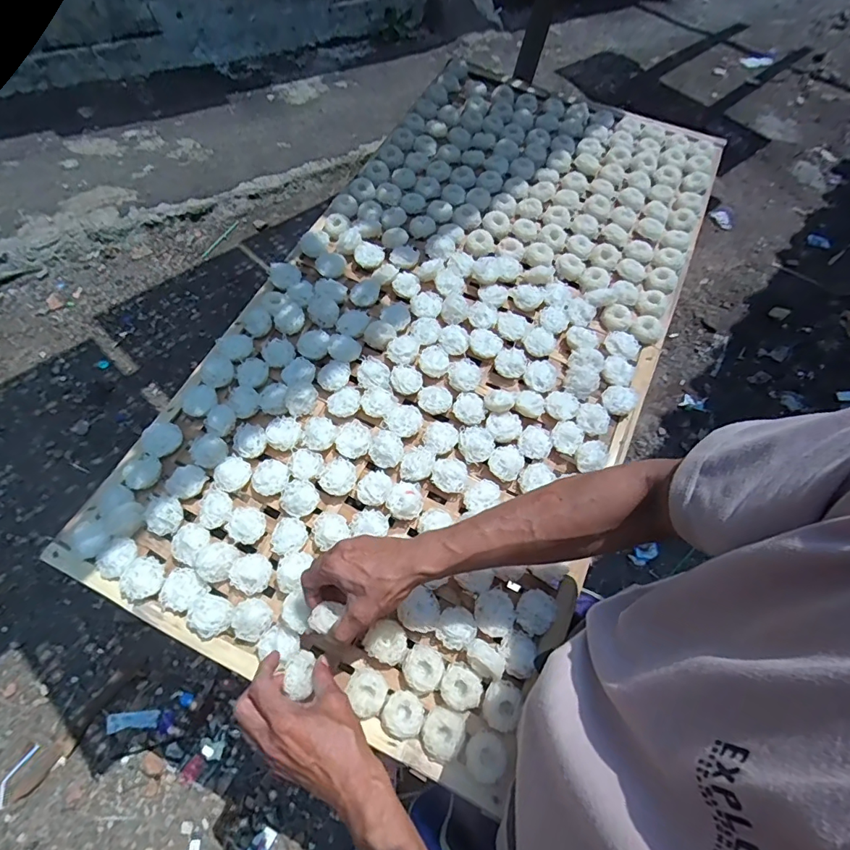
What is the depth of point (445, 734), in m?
0.50
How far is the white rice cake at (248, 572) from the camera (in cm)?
57.0
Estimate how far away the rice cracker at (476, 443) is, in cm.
63.3
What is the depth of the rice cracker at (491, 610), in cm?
55.4
